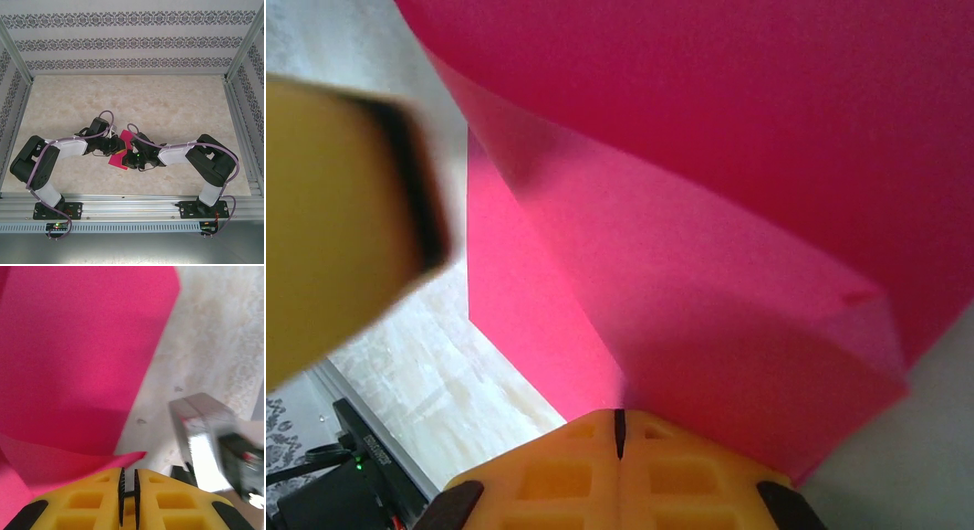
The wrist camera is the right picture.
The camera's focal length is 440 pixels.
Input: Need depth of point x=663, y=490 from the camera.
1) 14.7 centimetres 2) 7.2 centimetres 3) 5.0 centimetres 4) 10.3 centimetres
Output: 2
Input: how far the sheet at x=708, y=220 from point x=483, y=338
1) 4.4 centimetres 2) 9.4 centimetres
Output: 2
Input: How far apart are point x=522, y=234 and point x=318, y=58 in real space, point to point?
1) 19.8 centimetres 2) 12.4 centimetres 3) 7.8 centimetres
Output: 2
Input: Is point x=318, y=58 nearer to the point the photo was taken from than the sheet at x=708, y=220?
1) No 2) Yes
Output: 1
